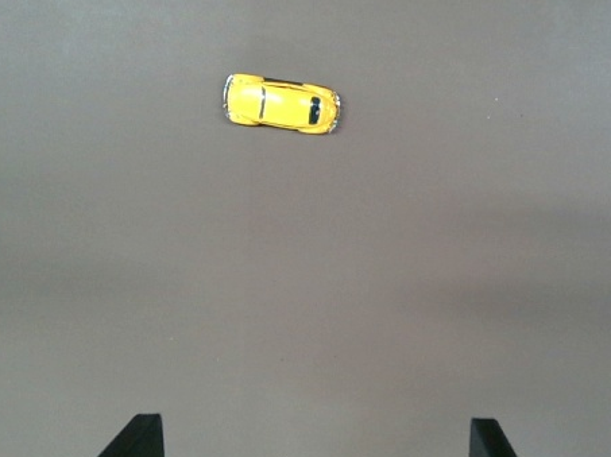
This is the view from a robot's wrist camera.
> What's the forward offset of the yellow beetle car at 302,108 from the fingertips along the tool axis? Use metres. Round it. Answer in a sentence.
The remaining forward travel before the fingers are even with the yellow beetle car at 302,108 is 0.35 m.
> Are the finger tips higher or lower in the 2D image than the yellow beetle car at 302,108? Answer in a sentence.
In the 2D image, the finger tips appear lower than the yellow beetle car at 302,108.
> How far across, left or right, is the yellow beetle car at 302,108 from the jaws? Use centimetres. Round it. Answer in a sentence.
Compared with the fingertips, the yellow beetle car at 302,108 sits off to the side by 4 cm left.
